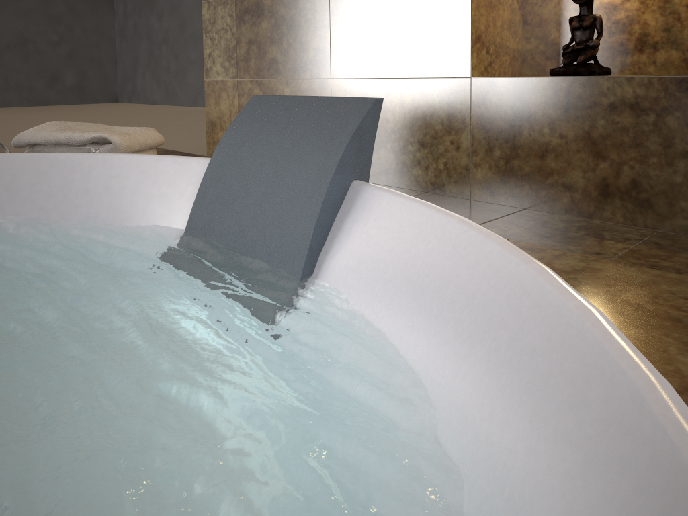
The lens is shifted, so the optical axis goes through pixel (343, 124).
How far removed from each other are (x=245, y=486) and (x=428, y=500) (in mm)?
125

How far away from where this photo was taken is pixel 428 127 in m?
1.79

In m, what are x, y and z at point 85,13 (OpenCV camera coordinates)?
(-3.78, -1.62, 8.49)

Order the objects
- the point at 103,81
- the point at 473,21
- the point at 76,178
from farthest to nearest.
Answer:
the point at 103,81, the point at 473,21, the point at 76,178

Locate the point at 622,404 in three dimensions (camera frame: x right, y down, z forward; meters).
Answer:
(0.14, 0.14, 0.30)

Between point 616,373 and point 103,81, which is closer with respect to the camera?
point 616,373

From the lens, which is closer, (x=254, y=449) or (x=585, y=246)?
(x=254, y=449)

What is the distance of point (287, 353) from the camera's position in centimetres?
60

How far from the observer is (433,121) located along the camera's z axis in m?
1.77

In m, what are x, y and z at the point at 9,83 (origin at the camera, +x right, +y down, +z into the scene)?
(-4.52, -0.55, 7.83)

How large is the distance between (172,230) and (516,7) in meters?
1.27

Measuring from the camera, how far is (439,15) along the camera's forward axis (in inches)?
68.1

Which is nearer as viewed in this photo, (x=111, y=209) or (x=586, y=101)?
(x=111, y=209)

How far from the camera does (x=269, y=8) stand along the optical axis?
231 centimetres

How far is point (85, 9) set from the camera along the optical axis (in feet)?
27.8

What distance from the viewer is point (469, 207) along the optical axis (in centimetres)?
160

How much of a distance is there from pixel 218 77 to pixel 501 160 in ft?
4.74

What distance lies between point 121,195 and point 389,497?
2.99ft

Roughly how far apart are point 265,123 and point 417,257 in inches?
18.5

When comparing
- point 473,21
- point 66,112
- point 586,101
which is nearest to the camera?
point 586,101

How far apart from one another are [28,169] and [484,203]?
3.77 ft

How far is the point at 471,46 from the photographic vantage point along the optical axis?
1661 mm
